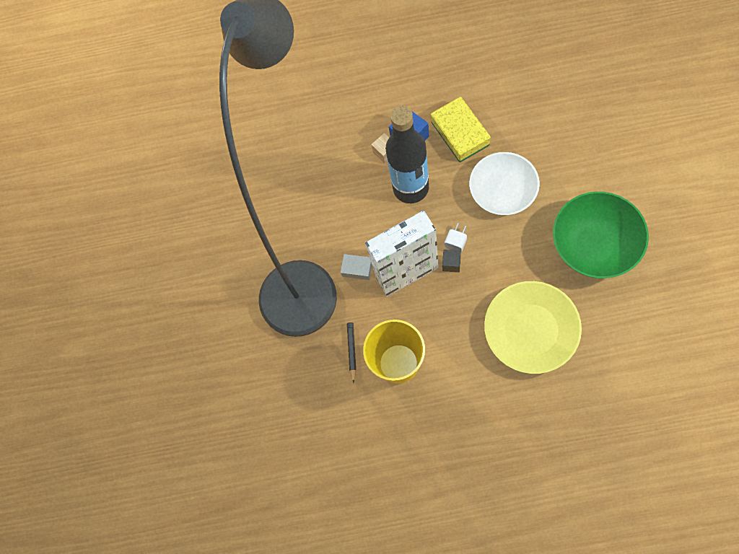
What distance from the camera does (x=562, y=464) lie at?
109.7cm

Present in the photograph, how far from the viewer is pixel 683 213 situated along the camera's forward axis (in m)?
1.194

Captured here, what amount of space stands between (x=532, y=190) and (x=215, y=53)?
624 millimetres

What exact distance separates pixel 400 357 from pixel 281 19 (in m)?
0.523

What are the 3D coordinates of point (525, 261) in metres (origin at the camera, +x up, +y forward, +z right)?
(0.024, 1.197, 0.245)

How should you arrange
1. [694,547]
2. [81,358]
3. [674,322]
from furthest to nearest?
[81,358]
[674,322]
[694,547]

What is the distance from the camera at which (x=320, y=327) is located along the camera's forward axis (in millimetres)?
1192

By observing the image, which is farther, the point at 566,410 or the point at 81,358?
the point at 81,358

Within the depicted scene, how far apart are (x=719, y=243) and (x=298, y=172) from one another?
2.229ft

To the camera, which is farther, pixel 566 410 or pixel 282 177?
pixel 282 177

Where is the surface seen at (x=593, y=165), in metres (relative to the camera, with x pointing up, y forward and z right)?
(0.181, 1.236, 0.363)

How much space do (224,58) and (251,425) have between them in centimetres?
57.7

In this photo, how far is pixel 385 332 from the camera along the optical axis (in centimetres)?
111.8

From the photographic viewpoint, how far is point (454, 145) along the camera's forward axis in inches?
48.84

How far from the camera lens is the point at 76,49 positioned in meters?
1.418

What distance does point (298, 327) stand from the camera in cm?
118.4

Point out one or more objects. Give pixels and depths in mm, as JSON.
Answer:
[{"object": "block", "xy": [451, 260], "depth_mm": 1182}, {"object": "bowl", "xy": [600, 234], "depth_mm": 1194}]

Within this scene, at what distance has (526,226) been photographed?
47.86 inches
